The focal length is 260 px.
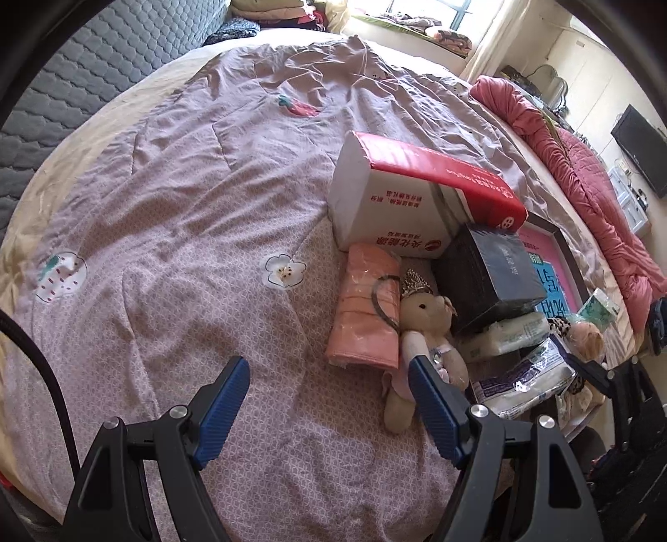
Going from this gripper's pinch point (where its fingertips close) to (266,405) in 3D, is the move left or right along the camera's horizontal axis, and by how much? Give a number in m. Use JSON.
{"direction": "left", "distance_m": 0.039}

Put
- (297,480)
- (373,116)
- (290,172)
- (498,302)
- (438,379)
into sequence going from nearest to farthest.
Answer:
(438,379)
(297,480)
(498,302)
(290,172)
(373,116)

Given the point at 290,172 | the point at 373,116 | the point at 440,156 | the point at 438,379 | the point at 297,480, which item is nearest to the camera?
the point at 438,379

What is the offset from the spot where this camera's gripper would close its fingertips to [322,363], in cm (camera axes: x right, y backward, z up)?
(-0.6, -3.3, -1.3)

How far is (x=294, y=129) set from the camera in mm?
290

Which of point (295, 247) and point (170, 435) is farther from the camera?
point (295, 247)

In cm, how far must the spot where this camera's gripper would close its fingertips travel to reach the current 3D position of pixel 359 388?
4.6

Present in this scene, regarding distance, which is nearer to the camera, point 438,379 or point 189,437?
point 189,437

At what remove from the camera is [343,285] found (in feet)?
0.59

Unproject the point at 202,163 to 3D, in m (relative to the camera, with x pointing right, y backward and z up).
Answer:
(-0.133, -0.217, 0.133)

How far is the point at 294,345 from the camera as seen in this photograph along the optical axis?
16.3 cm

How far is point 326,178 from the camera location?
249 millimetres

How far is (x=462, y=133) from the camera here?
443mm

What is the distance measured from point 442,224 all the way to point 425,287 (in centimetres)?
5.4

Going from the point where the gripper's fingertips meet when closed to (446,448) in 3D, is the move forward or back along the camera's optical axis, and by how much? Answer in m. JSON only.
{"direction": "back", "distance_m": 0.063}

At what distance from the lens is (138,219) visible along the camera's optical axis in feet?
0.56

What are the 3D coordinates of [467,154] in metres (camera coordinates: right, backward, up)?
(0.255, -0.378, 0.255)

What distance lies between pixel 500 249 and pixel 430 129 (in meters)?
0.35

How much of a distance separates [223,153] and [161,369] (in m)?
0.23

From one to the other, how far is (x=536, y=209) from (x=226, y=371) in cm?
54.9

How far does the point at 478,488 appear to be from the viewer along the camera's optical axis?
0.04m

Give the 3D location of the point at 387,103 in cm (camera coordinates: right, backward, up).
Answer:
(10.4, -37.3, 34.9)

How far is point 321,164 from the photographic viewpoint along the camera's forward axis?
0.836 feet

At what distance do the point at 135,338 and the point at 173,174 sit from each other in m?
0.16

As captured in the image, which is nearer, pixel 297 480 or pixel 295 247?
pixel 297 480

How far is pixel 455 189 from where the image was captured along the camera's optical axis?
16.5 centimetres

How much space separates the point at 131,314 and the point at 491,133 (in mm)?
743
